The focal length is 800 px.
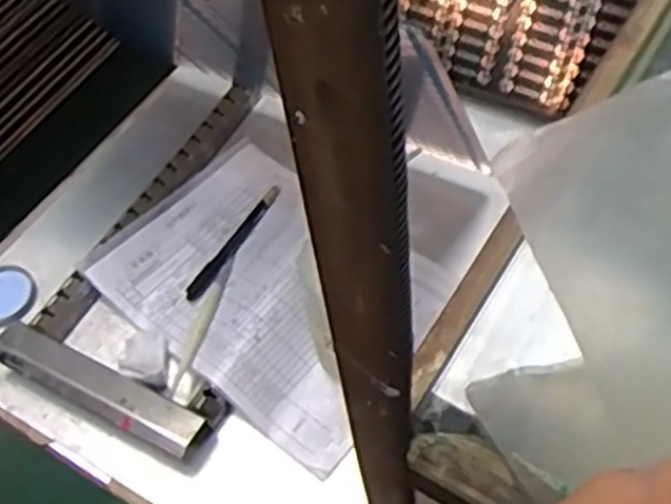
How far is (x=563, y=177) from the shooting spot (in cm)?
27.3

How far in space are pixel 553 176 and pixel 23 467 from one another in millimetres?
1144

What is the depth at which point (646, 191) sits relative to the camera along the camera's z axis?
27.0 cm

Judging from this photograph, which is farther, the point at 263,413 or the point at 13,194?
the point at 13,194

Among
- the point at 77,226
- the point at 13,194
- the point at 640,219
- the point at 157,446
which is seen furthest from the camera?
the point at 13,194

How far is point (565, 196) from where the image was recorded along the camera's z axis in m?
0.27

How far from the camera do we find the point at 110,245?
732 mm

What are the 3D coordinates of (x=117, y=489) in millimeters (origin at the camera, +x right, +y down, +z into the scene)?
(-169, 184, 632)

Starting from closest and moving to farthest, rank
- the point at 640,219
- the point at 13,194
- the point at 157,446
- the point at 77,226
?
the point at 640,219
the point at 157,446
the point at 77,226
the point at 13,194

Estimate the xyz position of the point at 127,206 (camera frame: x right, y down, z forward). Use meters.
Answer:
(-0.193, -0.043, 0.757)

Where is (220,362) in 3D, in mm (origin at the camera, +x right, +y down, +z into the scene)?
(-93, 89, 658)

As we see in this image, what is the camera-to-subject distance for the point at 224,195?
763mm

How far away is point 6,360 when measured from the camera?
0.67 meters

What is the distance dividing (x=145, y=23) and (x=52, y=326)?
1.776 feet

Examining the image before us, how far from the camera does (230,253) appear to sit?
72.9 cm

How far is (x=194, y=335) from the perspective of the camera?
0.68 metres

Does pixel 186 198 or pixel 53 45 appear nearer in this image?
pixel 186 198

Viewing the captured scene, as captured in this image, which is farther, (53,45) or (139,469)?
(53,45)

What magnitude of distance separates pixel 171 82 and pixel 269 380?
36.7 cm

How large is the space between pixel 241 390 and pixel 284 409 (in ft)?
0.12

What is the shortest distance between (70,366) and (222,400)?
130 mm

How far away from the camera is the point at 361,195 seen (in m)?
0.19
